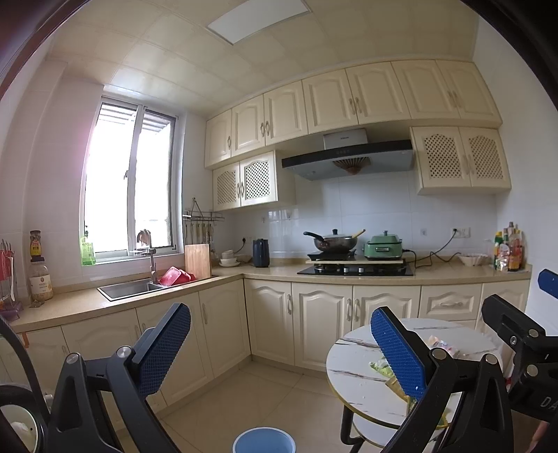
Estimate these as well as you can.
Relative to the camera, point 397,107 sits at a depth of 111.4 cm.
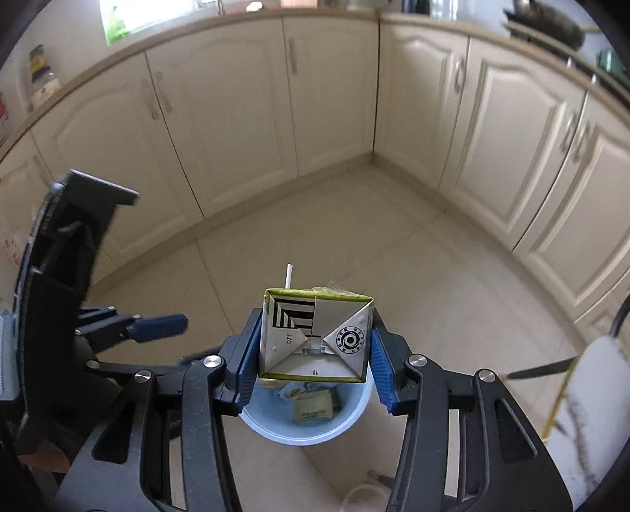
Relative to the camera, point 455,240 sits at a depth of 73.8 cm.
